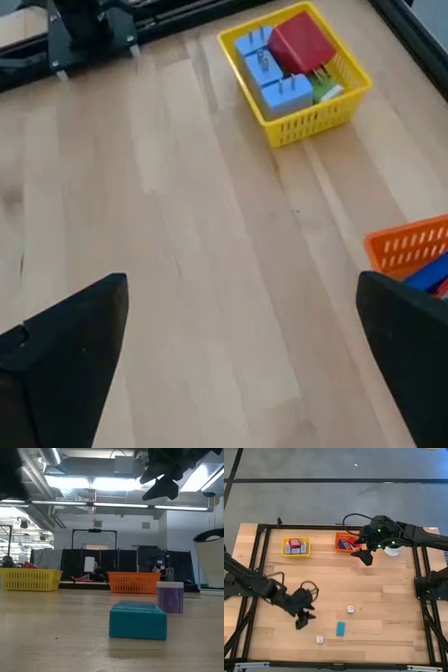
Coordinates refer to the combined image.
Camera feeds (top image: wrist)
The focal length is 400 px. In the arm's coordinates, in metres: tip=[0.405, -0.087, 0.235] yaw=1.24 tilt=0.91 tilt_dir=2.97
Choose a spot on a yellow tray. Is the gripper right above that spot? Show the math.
Yellow tray: at (296, 62)
Going straight down, the gripper lands at: (286, 399)
Error right in the image ~ 0.040 m
Error up in the image ~ 0.302 m
Image right, in the arm's axes = (cos(yaw), sin(yaw)) = (cos(1.24), sin(1.24)) = (0.325, 0.946)
Image up, in the arm's axes = (-sin(yaw), cos(yaw)) = (-0.946, 0.325)
Move = error right * image right + error up * image up = 0.040 * (0.325, 0.946) + 0.302 * (-0.946, 0.325) = (-0.273, 0.136) m
New position = tip + move = (0.405, -0.087) + (-0.273, 0.136) = (0.132, 0.049) m
Distance to move = sqrt((-0.273)**2 + 0.136**2) = 0.305 m
Lined up (within 0.02 m)? 0.305 >= 0.02, so no
